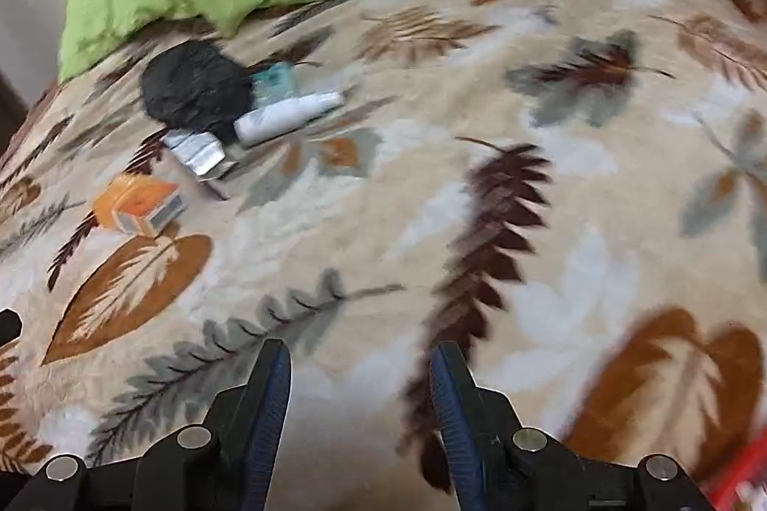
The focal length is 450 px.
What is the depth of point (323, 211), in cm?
32.4
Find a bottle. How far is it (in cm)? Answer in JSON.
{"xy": [281, 117], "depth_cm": 39.3}
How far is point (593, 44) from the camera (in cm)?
36.2
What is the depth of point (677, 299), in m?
0.197
